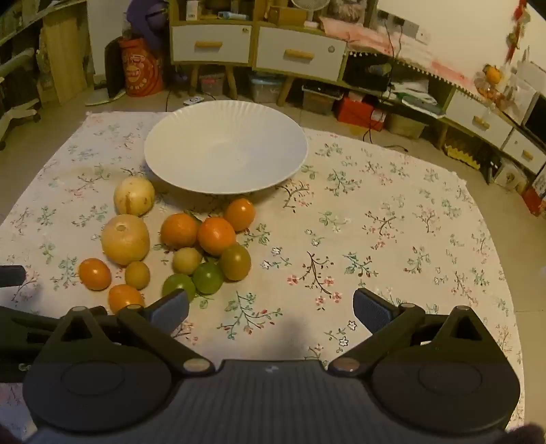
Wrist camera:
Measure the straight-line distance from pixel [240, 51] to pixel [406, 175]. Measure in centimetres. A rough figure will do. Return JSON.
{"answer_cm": 92}

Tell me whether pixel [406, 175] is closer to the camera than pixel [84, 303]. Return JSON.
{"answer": false}

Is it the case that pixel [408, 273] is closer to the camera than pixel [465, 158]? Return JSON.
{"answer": true}

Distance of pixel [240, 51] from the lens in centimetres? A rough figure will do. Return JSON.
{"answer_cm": 88}

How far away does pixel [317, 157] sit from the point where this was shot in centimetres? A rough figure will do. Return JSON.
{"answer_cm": 36}

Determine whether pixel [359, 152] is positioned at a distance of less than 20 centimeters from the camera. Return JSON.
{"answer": false}

